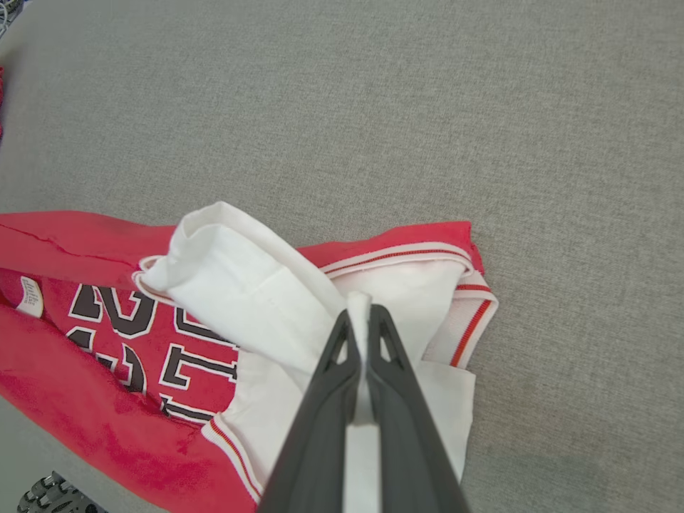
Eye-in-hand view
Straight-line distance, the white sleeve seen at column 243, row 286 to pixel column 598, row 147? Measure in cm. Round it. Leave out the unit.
20
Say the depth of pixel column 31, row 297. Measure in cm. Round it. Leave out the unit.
27
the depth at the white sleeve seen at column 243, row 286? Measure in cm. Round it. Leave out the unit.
12
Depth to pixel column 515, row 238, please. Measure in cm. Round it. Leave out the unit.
18
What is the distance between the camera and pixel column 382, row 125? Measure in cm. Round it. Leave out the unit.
22
